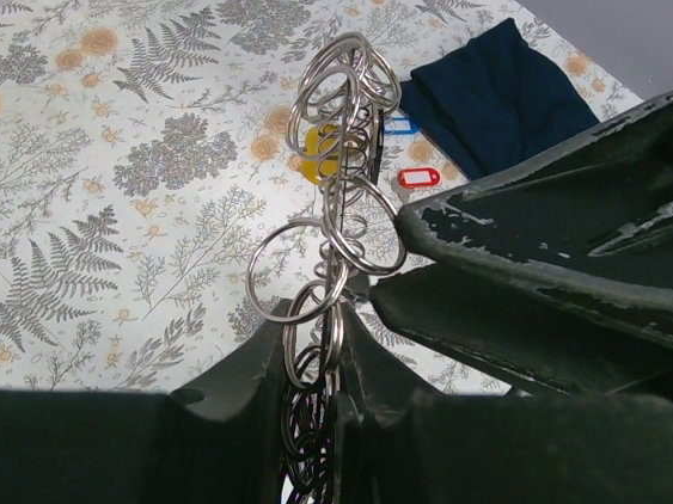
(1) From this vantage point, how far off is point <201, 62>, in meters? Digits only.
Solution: 0.536
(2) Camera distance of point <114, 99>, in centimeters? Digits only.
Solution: 50.4
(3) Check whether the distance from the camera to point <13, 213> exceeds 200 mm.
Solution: Yes.
